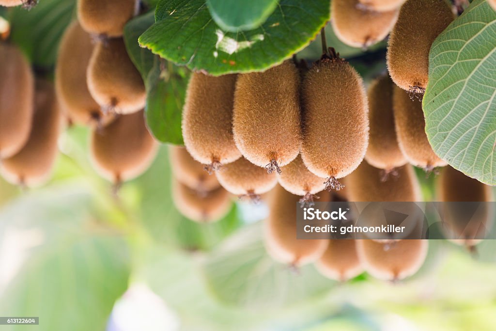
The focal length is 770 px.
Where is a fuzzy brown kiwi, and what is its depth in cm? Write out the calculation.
Position in the image: (333, 119)
Opposite edges: (333, 53), (333, 188)
Span in pixels = 188 - 53 = 135 px
Physical span ≈ 7.2 cm
Depth = focal length · physical span / span in pixels = 770 · 7.2 / 135 = 41.1 cm
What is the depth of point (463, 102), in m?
0.411
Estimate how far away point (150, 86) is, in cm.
49.1
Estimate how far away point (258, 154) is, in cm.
40.1
